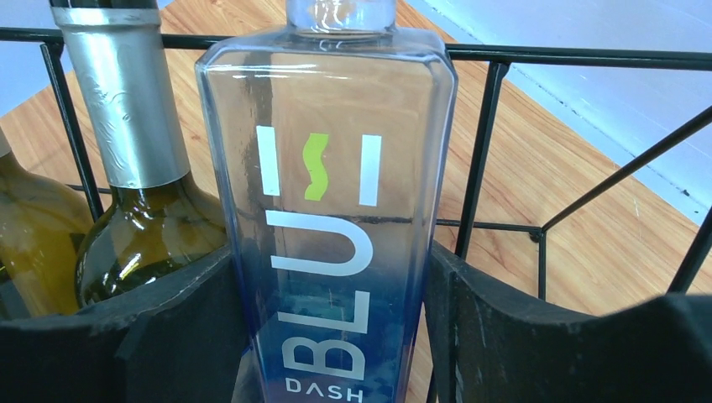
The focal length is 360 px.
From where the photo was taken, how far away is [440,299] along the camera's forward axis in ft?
0.345

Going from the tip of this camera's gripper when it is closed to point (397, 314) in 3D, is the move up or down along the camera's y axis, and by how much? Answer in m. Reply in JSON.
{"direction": "down", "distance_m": 0.017}

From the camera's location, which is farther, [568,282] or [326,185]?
[568,282]

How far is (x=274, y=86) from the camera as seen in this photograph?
82 millimetres

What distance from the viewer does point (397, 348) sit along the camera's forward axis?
0.118 meters

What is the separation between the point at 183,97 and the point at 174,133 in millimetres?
282

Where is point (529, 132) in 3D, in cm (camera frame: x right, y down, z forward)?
(16.3, -6.2, 33.1)

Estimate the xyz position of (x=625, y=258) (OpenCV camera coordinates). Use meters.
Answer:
(0.220, 0.047, 0.287)

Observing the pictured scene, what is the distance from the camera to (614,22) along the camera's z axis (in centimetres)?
26.5

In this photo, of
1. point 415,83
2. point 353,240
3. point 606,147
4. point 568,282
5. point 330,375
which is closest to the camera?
point 415,83

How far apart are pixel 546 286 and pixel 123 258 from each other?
0.288m

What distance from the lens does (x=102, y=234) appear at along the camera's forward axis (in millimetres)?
137

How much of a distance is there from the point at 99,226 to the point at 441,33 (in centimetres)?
35.6

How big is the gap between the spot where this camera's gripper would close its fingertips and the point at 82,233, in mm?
126

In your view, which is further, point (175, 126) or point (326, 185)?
point (175, 126)

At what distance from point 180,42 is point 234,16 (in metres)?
0.326

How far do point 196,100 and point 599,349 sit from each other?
0.403 m

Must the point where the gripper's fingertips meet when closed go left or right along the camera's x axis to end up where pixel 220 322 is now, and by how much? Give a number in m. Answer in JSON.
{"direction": "left", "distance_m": 0.032}

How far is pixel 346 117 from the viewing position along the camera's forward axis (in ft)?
0.273

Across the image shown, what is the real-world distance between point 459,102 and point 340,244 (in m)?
0.289

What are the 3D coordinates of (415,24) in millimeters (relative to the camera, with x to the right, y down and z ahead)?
(67, -186, 383)

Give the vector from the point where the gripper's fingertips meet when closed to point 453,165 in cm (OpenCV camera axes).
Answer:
(9.8, -4.8, 17.7)

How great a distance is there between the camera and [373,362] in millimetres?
121

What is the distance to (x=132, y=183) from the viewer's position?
12.8 cm

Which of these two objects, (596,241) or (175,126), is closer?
(175,126)

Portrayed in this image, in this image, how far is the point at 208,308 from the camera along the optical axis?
95 mm

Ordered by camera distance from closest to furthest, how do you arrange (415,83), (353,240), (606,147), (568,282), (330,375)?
(415,83)
(353,240)
(330,375)
(568,282)
(606,147)
